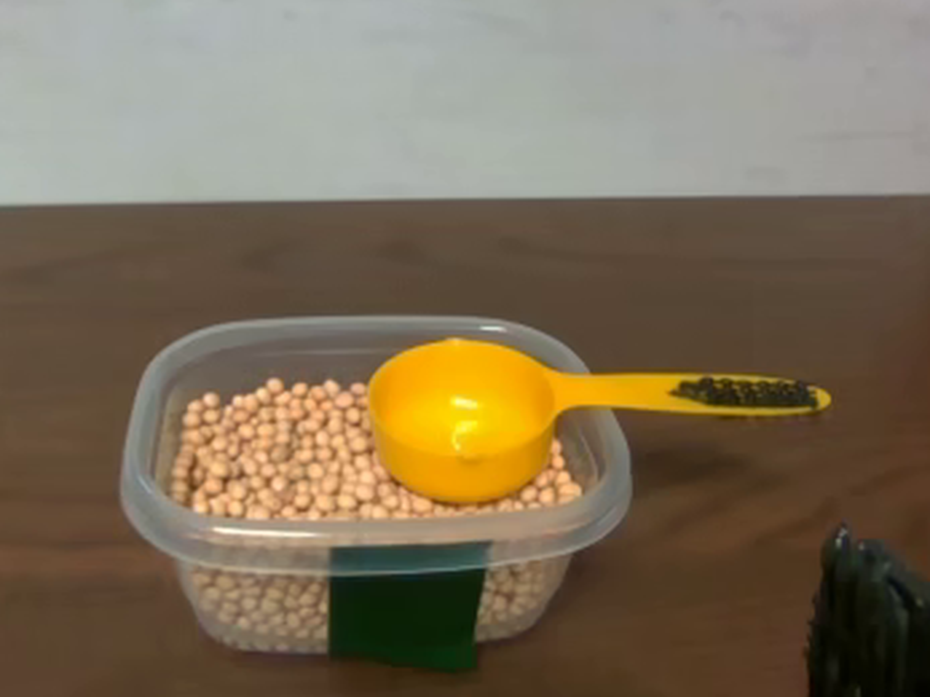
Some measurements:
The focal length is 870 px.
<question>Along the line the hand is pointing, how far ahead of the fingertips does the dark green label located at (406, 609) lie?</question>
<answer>About 139mm</answer>
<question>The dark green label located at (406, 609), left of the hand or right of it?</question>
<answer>Right</answer>
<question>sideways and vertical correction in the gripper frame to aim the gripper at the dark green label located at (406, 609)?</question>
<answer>13mm right, then 121mm down</answer>
